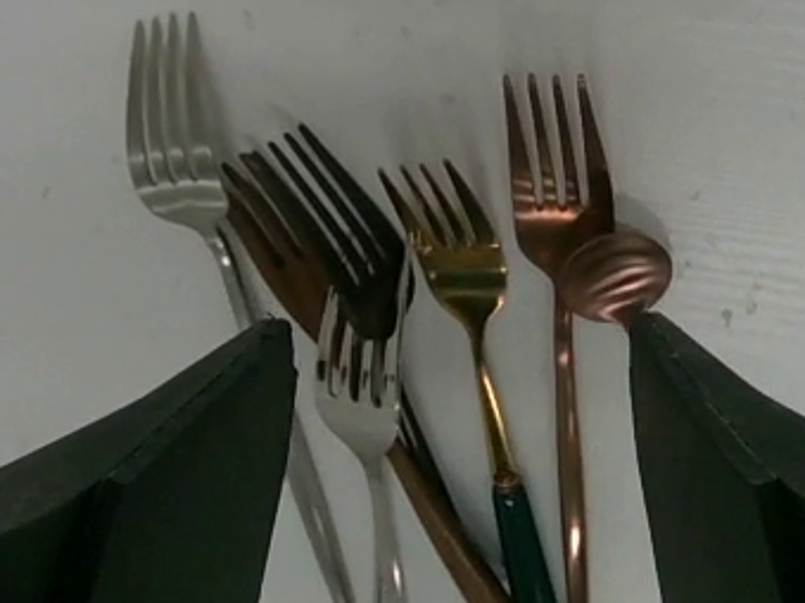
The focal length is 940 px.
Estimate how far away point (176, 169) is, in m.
0.261
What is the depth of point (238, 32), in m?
0.249
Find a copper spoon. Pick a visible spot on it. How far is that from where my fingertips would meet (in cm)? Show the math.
Where the fingertips would meet: at (460, 337), depth ~ 14.9 cm
Copper spoon: at (613, 278), depth ~ 24.1 cm
Ahead = object depth - fingertip depth = 24.1 - 14.9 = 9.2 cm
Right of the fingertips ~ 3.6 cm
Down from the fingertips ~ -0.3 cm
Total distance = sqrt(ahead**2 + right**2 + down**2) = sqrt(9.2**2 + 3.6**2 + (-0.3)**2) = 9.9 cm
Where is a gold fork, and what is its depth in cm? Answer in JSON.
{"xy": [454, 243], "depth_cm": 25.4}
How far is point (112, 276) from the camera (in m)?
0.289
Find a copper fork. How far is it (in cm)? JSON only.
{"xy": [571, 210], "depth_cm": 24.3}
